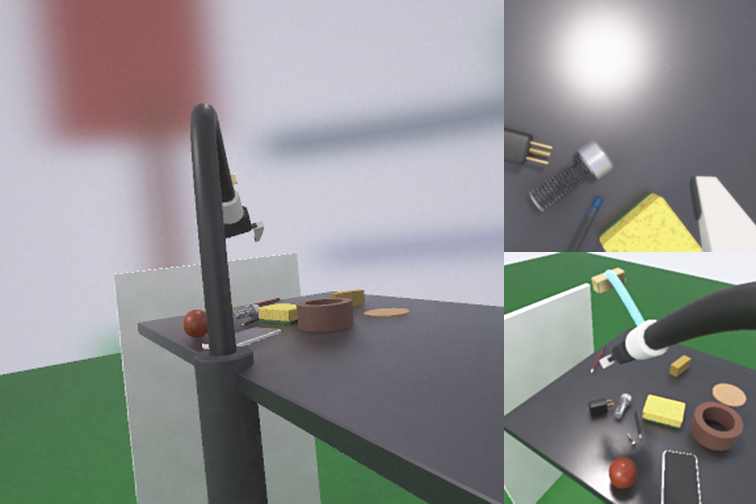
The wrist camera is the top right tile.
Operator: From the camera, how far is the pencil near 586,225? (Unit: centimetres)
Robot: Seen from the camera, the pencil near 586,225 lies at a depth of 30.4 cm.
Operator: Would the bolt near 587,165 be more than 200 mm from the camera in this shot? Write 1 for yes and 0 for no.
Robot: 1
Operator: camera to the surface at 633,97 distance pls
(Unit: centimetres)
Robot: Seen from the camera, the surface at 633,97 lies at a depth of 32.5 cm.
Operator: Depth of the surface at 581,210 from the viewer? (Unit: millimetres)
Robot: Seen from the camera, the surface at 581,210 lies at a depth of 310 mm.
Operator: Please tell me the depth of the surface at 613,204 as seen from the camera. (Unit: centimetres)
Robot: The distance from the camera to the surface at 613,204 is 31.7 cm.
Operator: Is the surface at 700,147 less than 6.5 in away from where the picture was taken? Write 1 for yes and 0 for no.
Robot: 0
